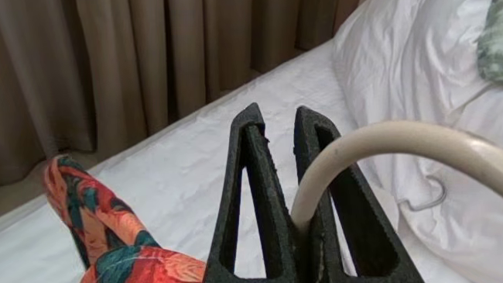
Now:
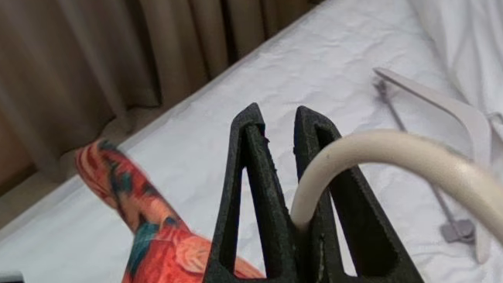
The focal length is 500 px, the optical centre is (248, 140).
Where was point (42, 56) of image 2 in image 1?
out of view
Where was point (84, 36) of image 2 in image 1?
[26, 73]
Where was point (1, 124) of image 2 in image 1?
out of view
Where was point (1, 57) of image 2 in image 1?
out of view
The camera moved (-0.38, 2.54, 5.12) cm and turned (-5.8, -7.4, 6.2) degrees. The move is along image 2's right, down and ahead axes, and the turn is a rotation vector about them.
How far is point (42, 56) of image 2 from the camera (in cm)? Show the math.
Match in image 1: out of view, so can't triangulate
Depth ≈ 164.5 cm
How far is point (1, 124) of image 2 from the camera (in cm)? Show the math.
Match in image 1: out of view, so can't triangulate
Depth ≈ 169.1 cm
